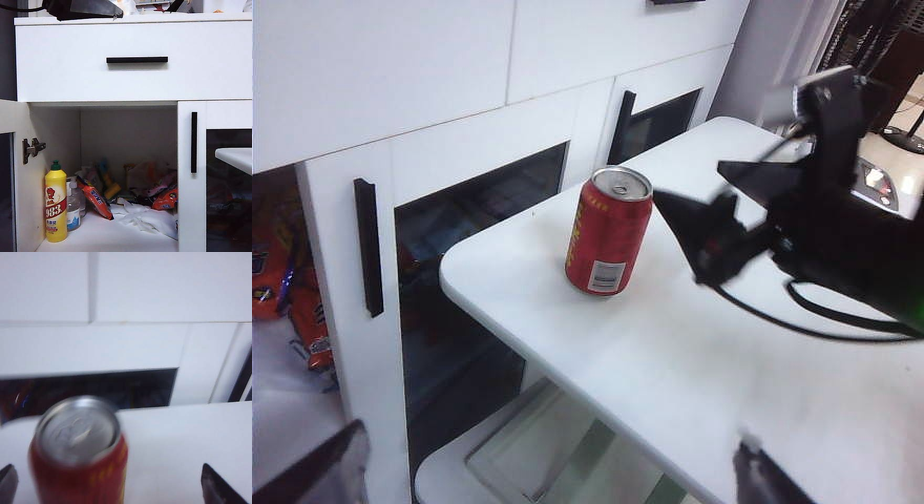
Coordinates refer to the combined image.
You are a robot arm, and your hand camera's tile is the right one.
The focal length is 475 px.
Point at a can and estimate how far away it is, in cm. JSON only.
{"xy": [608, 231], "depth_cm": 40.1}
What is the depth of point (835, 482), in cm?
35.2
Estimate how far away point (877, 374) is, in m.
0.450
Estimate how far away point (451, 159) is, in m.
0.456
